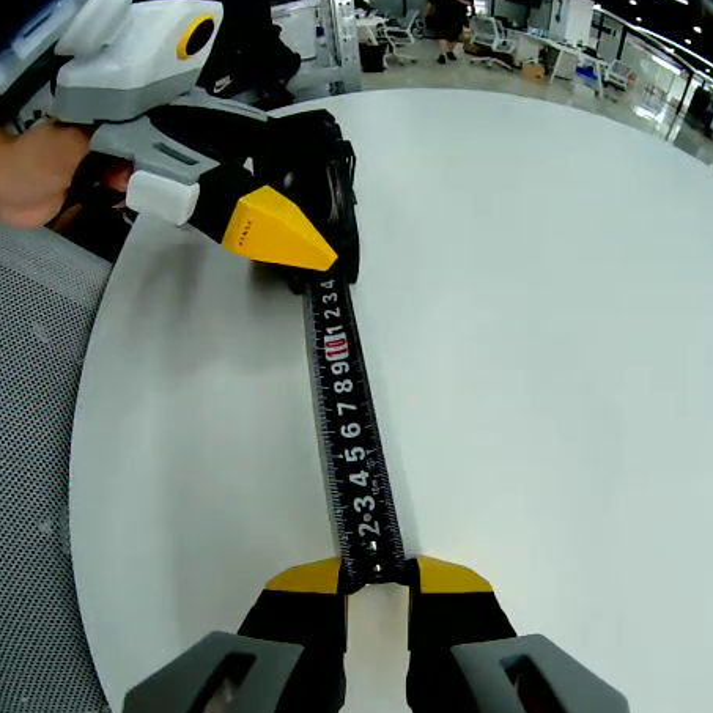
How wide do my fingers need to spread to hold the tape measure? Round it. Say it as you would aloud.
two centimetres
